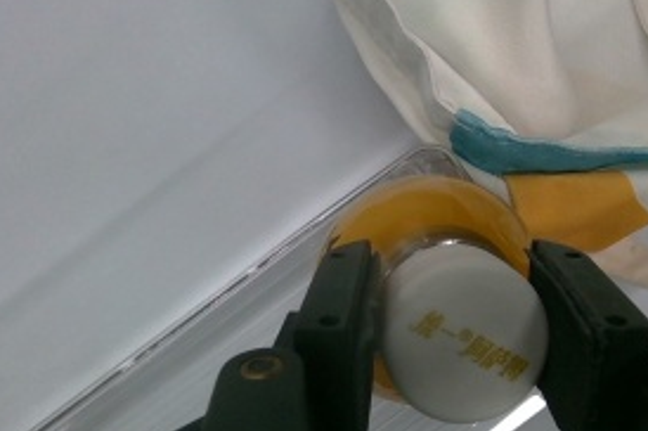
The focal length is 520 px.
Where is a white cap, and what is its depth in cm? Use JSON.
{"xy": [467, 325], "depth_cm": 9.0}
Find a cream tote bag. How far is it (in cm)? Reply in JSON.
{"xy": [620, 88], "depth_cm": 25.7}
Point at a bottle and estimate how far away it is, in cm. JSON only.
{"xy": [459, 356], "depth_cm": 9.0}
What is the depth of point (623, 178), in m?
0.175
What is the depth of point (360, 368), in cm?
7.8
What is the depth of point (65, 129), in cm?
23.5
